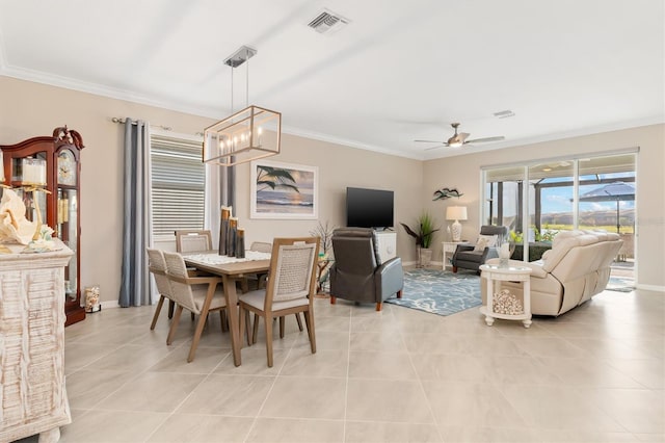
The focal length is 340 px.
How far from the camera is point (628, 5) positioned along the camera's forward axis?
95.3 inches

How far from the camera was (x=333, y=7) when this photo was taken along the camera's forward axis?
8.06 feet

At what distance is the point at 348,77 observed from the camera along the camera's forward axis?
12.1 feet

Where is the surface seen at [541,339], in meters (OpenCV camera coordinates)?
(1.92, 1.08, 3.12)

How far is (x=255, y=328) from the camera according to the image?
298 cm

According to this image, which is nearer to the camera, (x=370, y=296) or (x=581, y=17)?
(x=581, y=17)

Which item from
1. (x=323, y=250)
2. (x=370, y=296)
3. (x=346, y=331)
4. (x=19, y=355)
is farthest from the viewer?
(x=323, y=250)

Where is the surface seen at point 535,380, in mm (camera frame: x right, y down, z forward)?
(1379, 1076, 2316)

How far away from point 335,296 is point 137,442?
2.87 m

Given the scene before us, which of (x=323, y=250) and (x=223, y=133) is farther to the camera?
(x=323, y=250)

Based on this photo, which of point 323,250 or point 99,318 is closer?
point 99,318

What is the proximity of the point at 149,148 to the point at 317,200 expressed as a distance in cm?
283

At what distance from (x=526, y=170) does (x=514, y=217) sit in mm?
971

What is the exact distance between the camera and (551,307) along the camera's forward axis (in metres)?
3.62

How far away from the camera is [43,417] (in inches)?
63.4

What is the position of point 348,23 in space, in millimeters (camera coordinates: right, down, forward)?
(125, -1533, 2643)

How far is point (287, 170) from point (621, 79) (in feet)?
14.6

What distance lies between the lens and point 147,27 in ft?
8.98

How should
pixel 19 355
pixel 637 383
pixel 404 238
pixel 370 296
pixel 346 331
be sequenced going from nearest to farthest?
pixel 19 355 → pixel 637 383 → pixel 346 331 → pixel 370 296 → pixel 404 238

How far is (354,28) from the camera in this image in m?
2.72

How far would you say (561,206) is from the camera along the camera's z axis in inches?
247

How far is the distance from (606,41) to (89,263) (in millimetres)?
5603

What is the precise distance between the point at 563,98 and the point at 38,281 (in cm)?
541
